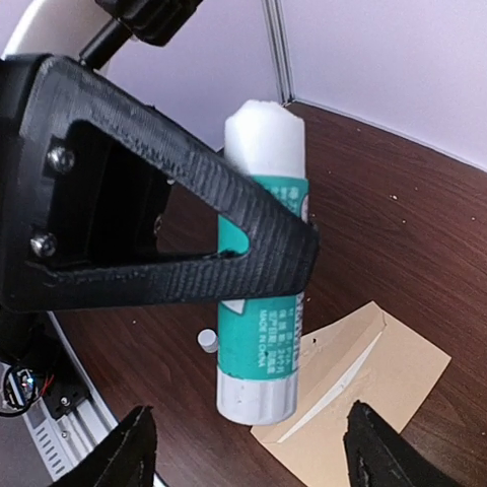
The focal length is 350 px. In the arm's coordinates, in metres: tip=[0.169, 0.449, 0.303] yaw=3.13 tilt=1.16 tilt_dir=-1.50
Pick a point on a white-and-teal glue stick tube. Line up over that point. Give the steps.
White-and-teal glue stick tube: pixel (259, 330)
Going straight down, the gripper lands at: (250, 425)
Offset right in the picture ≈ 0.008 m
Offset up in the picture ≈ 0.017 m
Picture right, in the arm's axes = (cos(yaw), sin(yaw)) = (cos(3.13), sin(3.13)) = (-1.000, 0.012)
Picture up, in the arm's axes = (-sin(yaw), cos(yaw)) = (-0.012, -1.000)
Move = offset right * picture right + offset up * picture up = 0.008 * (-1.000, 0.012) + 0.017 * (-0.012, -1.000) = (-0.008, -0.017) m
Target = tip + move = (0.169, 0.449) + (-0.008, -0.017) = (0.161, 0.432) m
Distance to move = sqrt((-0.008)^2 + (-0.017)^2) = 0.019 m
Lined up before moving (within 0.02 m)? 0.019 < 0.02, so yes
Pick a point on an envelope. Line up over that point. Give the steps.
Envelope: pixel (369, 359)
Going straight down, the gripper lands at: (250, 425)
Offset right in the picture ≈ 0.090 m
Offset up in the picture ≈ 0.126 m
Picture right, in the arm's axes = (cos(yaw), sin(yaw)) = (cos(3.13), sin(3.13)) = (-1.000, 0.012)
Picture up, in the arm's axes = (-sin(yaw), cos(yaw)) = (-0.012, -1.000)
Move = offset right * picture right + offset up * picture up = 0.090 * (-1.000, 0.012) + 0.126 * (-0.012, -1.000) = (-0.092, -0.125) m
Target = tip + move = (0.169, 0.449) + (-0.092, -0.125) = (0.077, 0.324) m
Distance to move = sqrt((-0.092)^2 + (-0.125)^2) = 0.155 m
Lined up before moving (within 0.02 m)? 0.155 >= 0.02, so no
